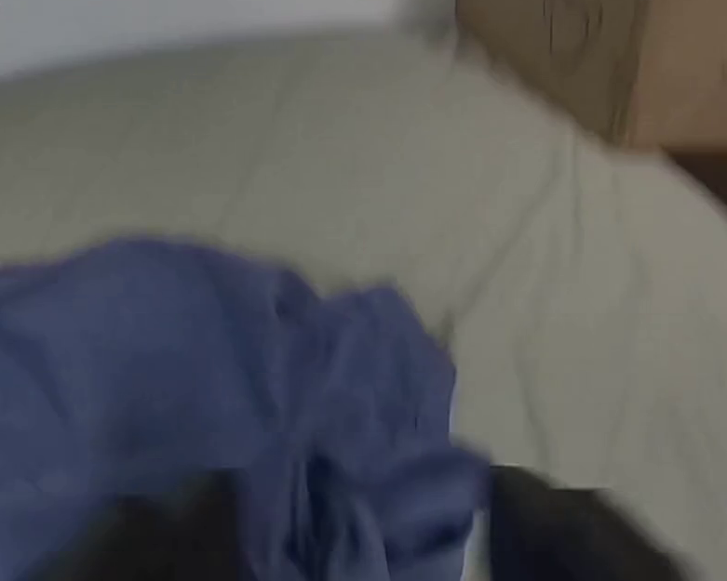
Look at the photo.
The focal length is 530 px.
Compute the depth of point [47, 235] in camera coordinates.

41.6 cm

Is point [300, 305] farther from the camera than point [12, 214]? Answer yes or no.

No

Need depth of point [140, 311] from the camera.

30.1 cm

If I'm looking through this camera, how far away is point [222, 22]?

90.9 cm

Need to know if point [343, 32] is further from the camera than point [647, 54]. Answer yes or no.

Yes

